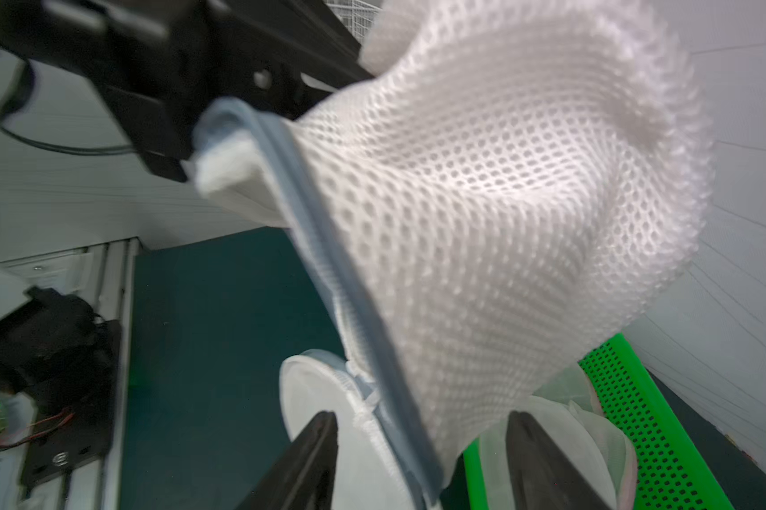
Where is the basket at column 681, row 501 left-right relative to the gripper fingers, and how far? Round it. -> Right: 30cm
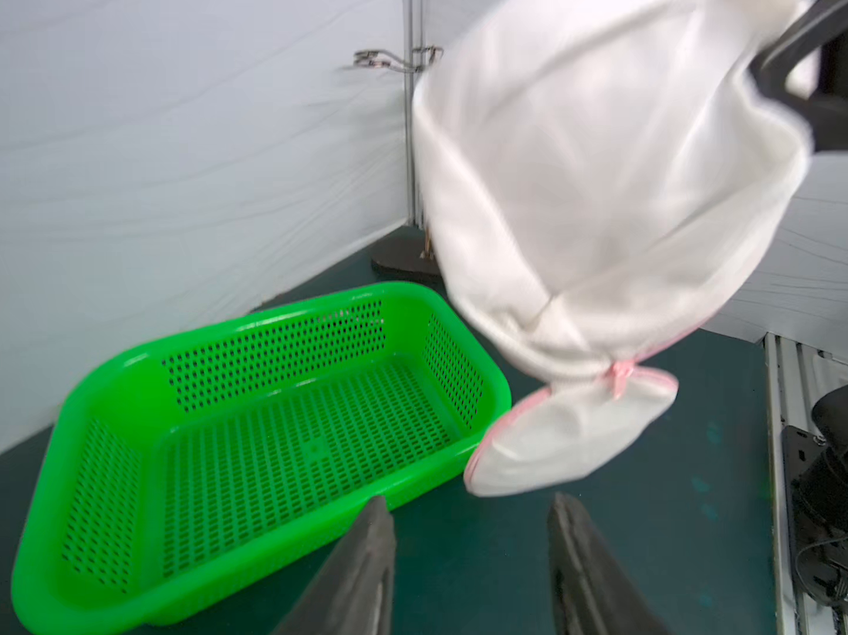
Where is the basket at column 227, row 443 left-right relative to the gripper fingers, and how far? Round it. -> Left: 26cm
